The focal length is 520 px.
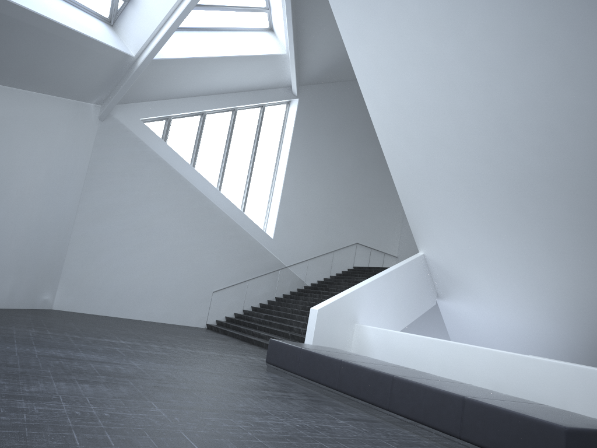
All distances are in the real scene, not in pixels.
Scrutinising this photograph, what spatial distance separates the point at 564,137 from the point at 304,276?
1348 centimetres

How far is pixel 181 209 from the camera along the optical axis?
1723cm

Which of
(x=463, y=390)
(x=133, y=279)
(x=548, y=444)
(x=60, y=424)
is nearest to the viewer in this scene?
(x=60, y=424)

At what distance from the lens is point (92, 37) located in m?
11.7

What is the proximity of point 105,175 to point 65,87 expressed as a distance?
3.19 meters

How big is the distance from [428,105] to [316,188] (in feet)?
34.0

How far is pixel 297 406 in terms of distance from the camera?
635 centimetres

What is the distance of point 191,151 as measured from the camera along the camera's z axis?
59.7ft

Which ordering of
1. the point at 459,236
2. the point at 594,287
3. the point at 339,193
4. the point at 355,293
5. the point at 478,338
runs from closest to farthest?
the point at 594,287 < the point at 355,293 < the point at 459,236 < the point at 478,338 < the point at 339,193

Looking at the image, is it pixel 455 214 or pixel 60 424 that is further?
pixel 455 214

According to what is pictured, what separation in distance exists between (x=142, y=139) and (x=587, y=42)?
12.5m

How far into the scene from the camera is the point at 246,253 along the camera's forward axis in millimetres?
19230

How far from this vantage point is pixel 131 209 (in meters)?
16.0

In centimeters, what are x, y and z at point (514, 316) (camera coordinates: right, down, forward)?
(620, 265, 1484)

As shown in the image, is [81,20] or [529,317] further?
[529,317]

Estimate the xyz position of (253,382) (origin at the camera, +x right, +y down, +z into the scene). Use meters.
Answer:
(-0.67, 2.34, 7.63)

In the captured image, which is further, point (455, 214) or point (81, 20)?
point (455, 214)

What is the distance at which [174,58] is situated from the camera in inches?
588

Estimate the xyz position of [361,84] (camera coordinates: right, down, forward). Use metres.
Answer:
(1.66, -3.65, 13.58)

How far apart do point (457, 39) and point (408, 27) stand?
50.8 inches

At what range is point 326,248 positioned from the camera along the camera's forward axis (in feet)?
73.5

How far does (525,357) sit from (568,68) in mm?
4947

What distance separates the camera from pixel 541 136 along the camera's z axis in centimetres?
971
